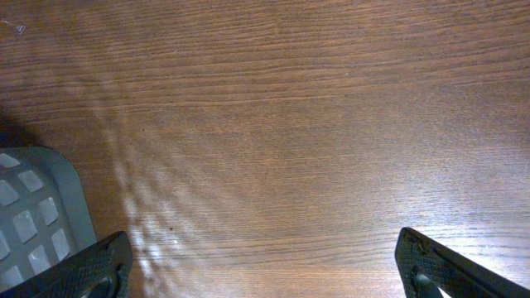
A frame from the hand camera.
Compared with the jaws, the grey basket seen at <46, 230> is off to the left.
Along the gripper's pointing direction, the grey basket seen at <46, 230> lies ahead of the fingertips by 9.8 cm.
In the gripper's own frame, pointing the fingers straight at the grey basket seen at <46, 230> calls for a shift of 18.2 cm to the left and 8.6 cm down.
